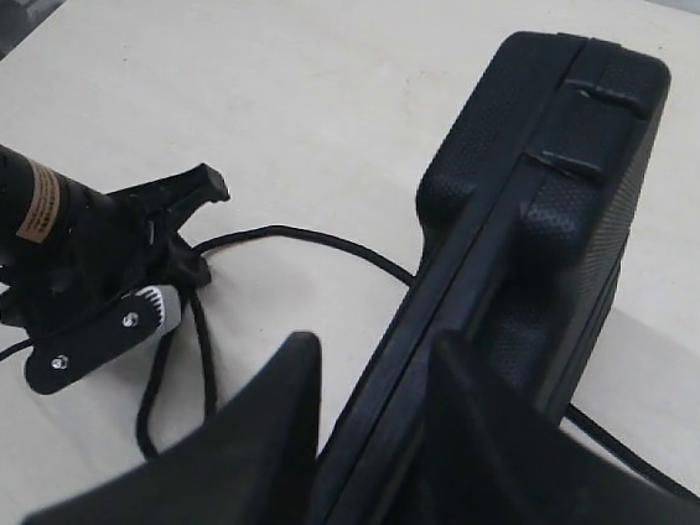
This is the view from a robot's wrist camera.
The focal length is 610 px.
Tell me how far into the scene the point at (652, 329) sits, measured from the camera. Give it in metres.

Around 0.367 m.

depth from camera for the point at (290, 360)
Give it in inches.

Around 4.0 in.

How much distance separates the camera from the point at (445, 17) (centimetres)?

Around 52.4 cm.

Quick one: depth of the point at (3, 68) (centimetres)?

Around 64.3 cm.

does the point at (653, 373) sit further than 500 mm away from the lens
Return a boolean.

False

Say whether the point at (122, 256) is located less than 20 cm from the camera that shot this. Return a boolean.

False

